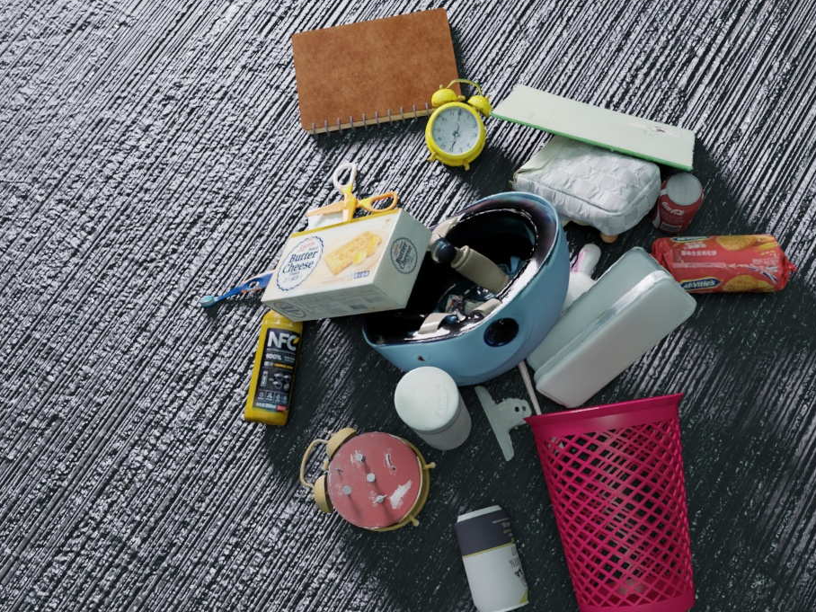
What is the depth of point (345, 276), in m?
0.947
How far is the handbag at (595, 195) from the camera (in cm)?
104.0
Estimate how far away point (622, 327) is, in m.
0.957
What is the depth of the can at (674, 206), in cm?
105.1
